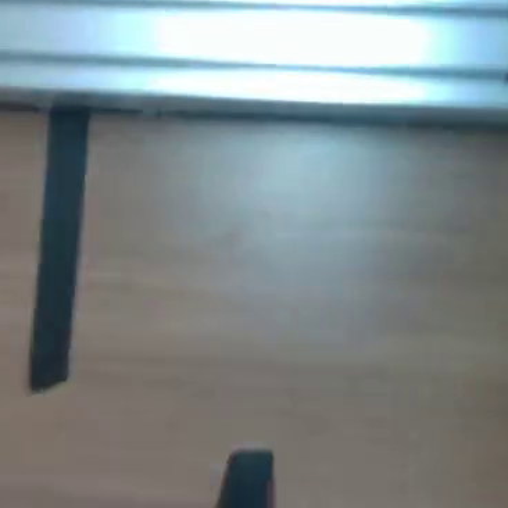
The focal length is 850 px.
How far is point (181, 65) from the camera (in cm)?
42.5
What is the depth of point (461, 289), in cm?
45.9
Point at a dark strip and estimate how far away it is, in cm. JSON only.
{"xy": [67, 143], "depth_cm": 48.8}
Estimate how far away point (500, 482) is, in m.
0.450
